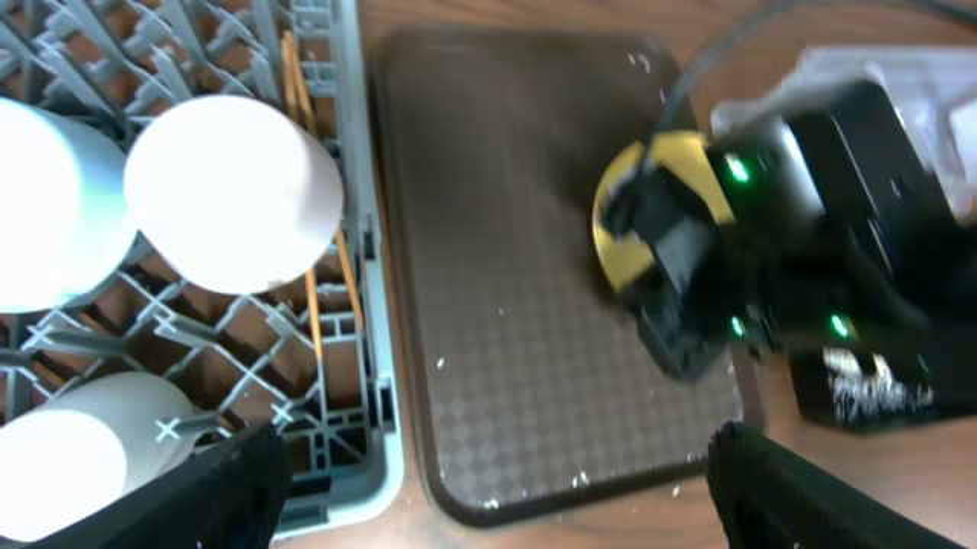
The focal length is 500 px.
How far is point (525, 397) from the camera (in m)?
0.385
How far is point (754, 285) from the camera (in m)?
0.258
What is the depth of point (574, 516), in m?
0.376
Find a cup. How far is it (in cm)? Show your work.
Location: (232, 176)
Edges: (173, 266), (291, 120)
Size in pixels = √((291 - 173)² + (266 - 120)²) = 188 px
True size ≈ 10.4 cm
Depth = focal length · true size / size in pixels = 500 · 10.4 / 188 = 27.7 cm
